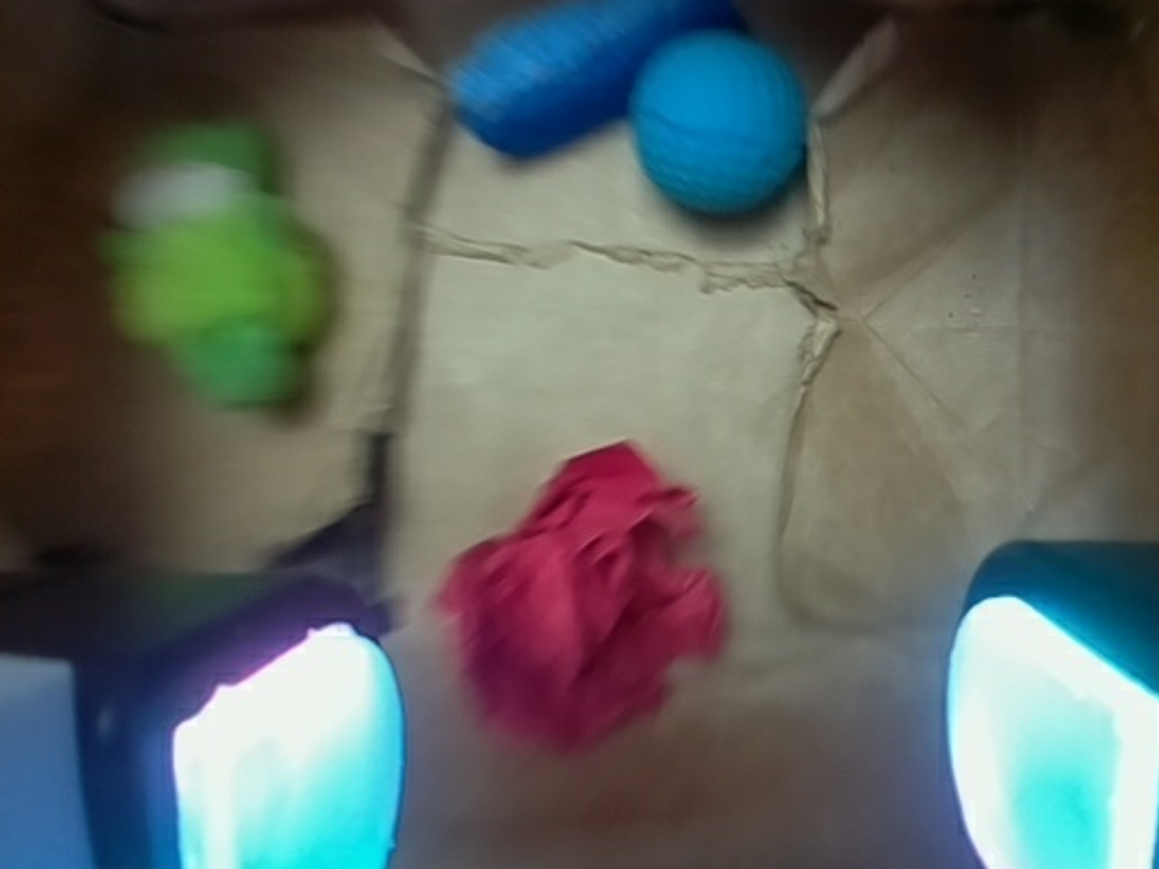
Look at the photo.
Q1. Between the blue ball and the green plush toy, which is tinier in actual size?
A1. the blue ball

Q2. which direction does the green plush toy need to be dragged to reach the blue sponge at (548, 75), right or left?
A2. right

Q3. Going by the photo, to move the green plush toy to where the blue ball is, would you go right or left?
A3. right

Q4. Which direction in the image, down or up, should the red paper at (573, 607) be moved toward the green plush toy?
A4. up

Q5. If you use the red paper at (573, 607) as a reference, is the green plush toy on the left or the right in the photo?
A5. left

